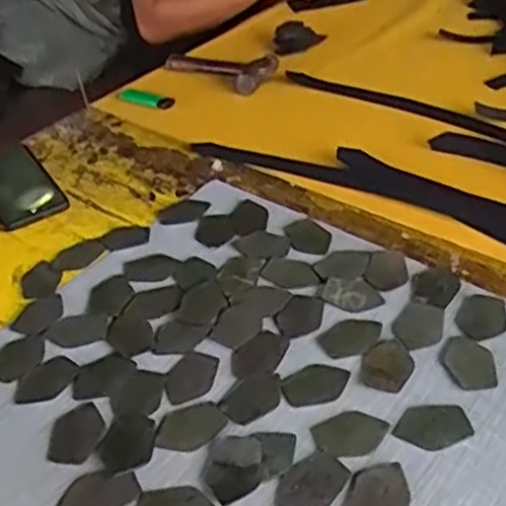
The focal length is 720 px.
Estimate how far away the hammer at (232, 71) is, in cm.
99.7
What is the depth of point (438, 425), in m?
0.527
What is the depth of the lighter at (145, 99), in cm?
94.8
